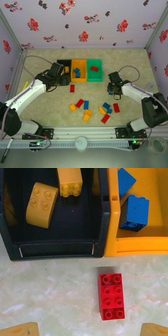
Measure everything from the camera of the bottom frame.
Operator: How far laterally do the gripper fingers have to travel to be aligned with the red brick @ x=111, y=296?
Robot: Right by 3.0 cm.
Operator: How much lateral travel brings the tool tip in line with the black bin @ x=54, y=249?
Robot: Left by 4.5 cm.
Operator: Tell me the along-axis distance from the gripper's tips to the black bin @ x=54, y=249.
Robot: 12.4 cm.
